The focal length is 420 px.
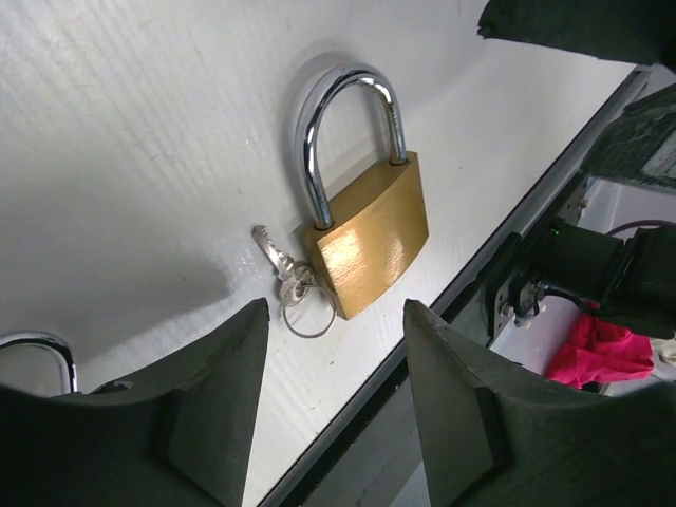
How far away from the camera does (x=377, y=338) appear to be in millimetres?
243

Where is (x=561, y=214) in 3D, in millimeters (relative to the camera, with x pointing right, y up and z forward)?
(217, 44, 404)

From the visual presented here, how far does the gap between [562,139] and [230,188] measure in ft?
1.105

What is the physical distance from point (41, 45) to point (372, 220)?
4.59 inches

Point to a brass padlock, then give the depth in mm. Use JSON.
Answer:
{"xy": [370, 235], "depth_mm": 173}

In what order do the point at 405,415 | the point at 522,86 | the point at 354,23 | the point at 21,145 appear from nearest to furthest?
the point at 21,145 → the point at 354,23 → the point at 522,86 → the point at 405,415

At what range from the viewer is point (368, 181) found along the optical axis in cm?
17.6

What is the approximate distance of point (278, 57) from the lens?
0.426 feet

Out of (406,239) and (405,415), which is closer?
(406,239)

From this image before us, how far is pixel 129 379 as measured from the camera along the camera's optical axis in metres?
0.079

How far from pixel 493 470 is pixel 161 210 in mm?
105

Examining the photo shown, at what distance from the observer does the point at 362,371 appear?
0.801 ft

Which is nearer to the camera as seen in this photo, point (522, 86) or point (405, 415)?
point (522, 86)

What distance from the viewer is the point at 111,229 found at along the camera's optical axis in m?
0.111

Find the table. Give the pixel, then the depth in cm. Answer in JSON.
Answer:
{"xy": [465, 201], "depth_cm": 26.3}

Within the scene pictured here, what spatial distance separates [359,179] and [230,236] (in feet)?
0.209

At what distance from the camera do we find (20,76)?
0.087 m

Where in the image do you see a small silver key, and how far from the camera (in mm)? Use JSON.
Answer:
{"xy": [273, 254], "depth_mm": 157}

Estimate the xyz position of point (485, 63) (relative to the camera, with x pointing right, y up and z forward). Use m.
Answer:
(0.078, 0.106, 0.222)

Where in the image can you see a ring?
(308, 314)

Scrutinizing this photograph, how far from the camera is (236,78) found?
0.122 metres
